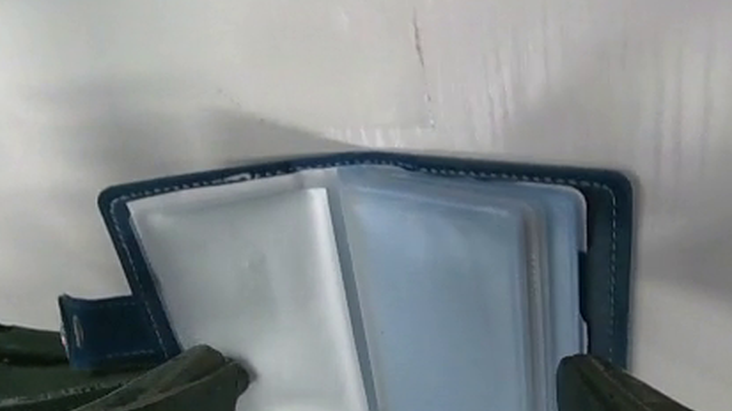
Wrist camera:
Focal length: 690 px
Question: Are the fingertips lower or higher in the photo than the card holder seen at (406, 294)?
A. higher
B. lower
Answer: B

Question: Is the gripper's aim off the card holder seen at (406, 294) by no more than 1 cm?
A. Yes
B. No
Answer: B

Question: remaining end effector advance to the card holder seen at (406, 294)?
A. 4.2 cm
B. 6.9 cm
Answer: A

